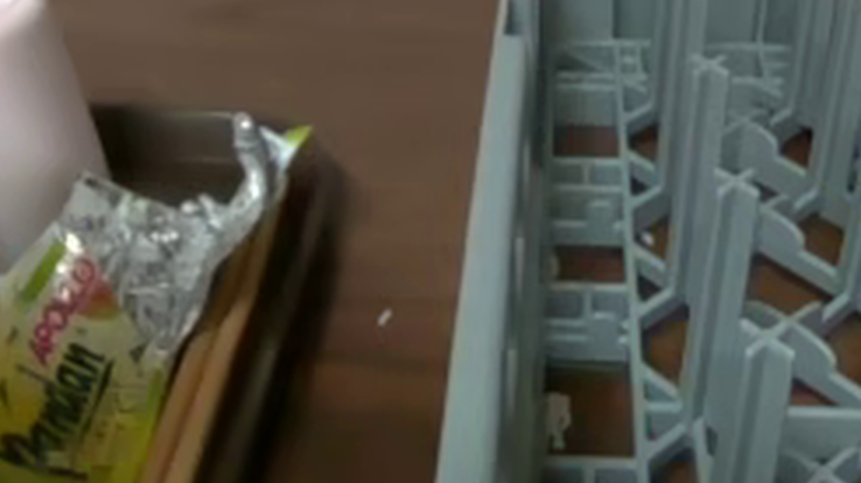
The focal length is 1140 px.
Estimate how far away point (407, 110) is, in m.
0.46
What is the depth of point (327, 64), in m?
0.49
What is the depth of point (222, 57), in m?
0.49
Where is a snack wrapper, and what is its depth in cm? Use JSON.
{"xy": [54, 386], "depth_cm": 29.8}
